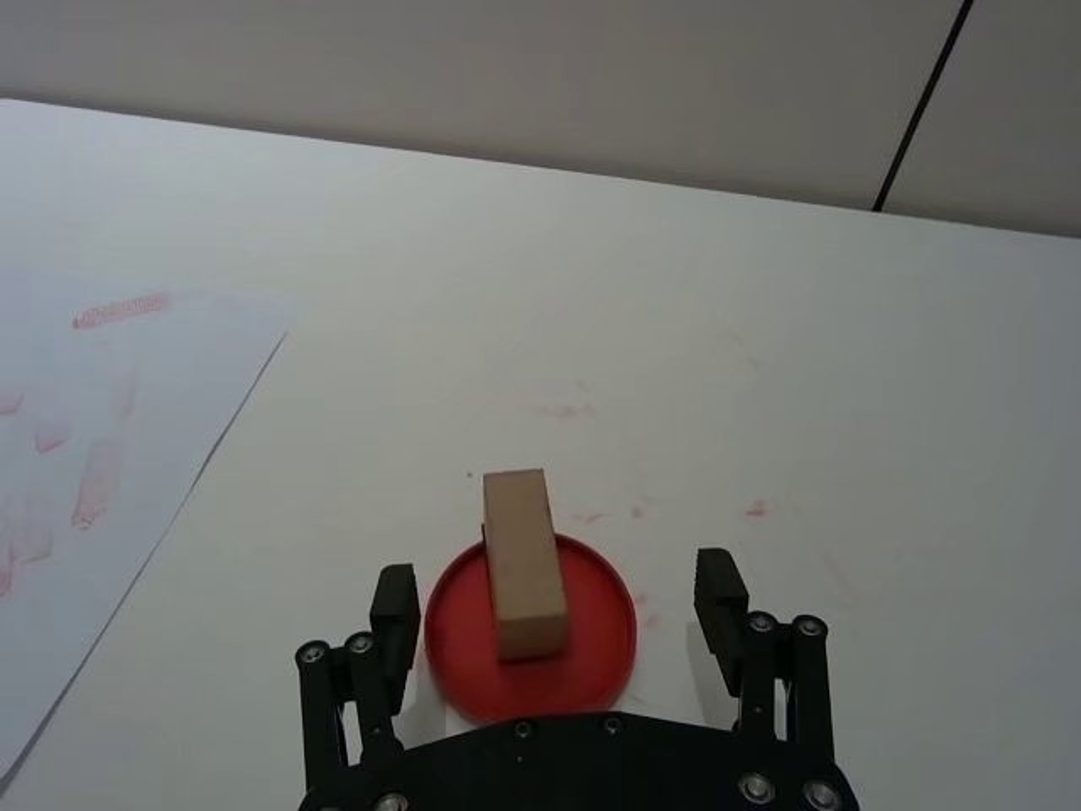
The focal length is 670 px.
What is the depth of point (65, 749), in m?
0.187
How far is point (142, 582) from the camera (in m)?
0.221
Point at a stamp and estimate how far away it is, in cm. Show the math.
Location: (521, 563)
Edges: (512, 471), (536, 657)
Size in pixels = √((536 − 512)² + (657 − 471)²) = 188 px
Actual size ≈ 5.5 cm
Distance from the camera = focal length × actual size ÷ size in pixels = 670 × 5.5 ÷ 188 = 19.6 cm
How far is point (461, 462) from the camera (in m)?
0.258
